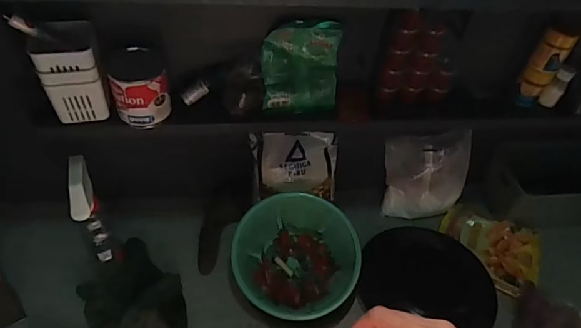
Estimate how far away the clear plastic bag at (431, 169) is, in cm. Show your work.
Edges: (384, 164), (469, 164)
Actual span ≈ 15.5 cm
Span in pixels = 469 - 384 = 85 px
Focal length ≈ 430 px
Depth = focal length × actual span / span in pixels = 430 × 15.5 / 85 = 78.4 cm
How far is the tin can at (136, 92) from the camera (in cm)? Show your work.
Edges: (140, 46), (140, 128)
Actual span ≈ 10.9 cm
Span in pixels = 128 - 46 = 82 px
Depth = focal length × actual span / span in pixels = 430 × 10.9 / 82 = 57.2 cm
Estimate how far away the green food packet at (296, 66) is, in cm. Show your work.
Edges: (301, 20), (301, 113)
Actual span ≈ 13.6 cm
Span in pixels = 113 - 20 = 93 px
Depth = focal length × actual span / span in pixels = 430 × 13.6 / 93 = 62.9 cm
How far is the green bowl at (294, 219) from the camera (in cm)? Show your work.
Edges: (230, 257), (361, 257)
Actual span ≈ 20.9 cm
Span in pixels = 361 - 230 = 131 px
Depth = focal length × actual span / span in pixels = 430 × 20.9 / 131 = 68.6 cm
